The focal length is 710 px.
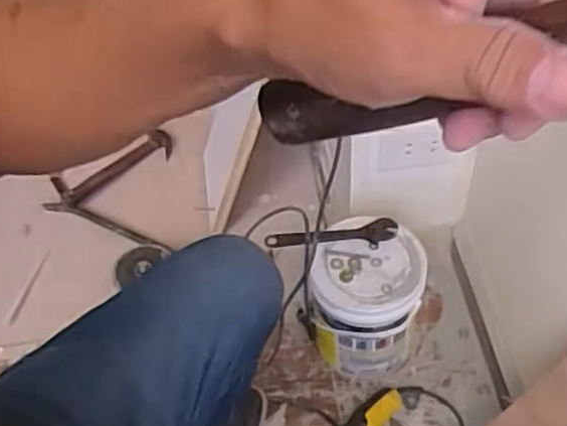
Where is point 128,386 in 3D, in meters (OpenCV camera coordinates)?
(-0.133, 0.149, 0.615)

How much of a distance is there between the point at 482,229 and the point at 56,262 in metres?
0.76

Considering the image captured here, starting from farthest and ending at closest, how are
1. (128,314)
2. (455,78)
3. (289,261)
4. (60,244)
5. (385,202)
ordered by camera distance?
(60,244) > (385,202) > (289,261) > (128,314) > (455,78)

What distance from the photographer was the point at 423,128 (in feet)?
3.22

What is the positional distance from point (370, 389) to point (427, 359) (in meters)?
0.11

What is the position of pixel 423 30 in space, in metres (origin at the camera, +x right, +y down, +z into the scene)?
(0.043, -0.056, 0.216)

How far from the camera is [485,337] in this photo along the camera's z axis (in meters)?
1.12

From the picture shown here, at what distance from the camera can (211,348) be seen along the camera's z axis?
66.1cm

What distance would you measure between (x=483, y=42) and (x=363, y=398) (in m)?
0.94

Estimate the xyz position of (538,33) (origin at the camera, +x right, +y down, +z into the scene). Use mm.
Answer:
(78, -55, 213)

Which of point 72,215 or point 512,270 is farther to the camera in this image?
point 72,215

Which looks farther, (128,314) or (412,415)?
(412,415)

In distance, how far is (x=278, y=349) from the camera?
45.22 inches

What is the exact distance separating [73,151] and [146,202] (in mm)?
968

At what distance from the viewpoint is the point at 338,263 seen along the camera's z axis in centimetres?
101.3

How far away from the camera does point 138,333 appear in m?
0.65

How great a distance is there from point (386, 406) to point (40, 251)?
27.12 inches

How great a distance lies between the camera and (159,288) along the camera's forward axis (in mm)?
679

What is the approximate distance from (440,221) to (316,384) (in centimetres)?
34.4

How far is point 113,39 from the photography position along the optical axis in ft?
0.98

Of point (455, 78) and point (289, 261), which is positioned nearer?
point (455, 78)

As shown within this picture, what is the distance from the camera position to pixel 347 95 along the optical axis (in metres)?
0.24

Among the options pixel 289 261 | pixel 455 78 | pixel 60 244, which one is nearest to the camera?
pixel 455 78
